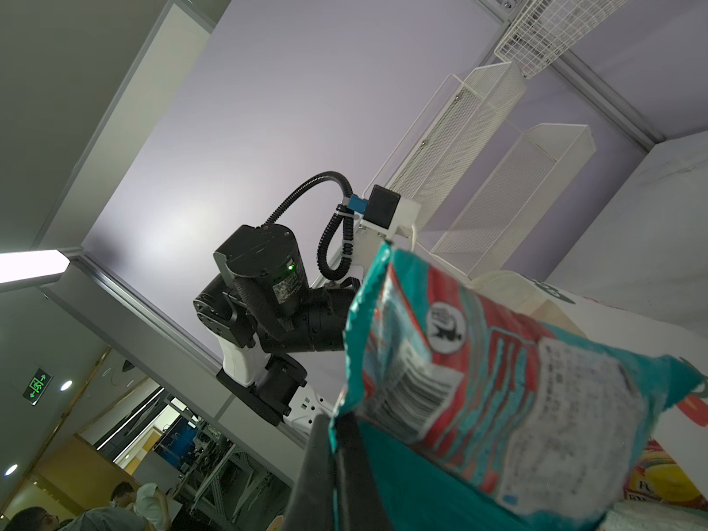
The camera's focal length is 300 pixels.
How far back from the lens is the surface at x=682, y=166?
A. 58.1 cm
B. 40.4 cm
A

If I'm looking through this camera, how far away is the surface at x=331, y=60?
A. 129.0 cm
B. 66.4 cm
B

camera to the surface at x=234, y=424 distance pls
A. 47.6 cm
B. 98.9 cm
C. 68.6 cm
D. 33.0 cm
B

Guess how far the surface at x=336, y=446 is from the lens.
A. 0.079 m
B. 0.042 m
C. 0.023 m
A

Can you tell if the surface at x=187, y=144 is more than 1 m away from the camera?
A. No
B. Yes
A

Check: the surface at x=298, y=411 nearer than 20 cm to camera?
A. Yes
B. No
B

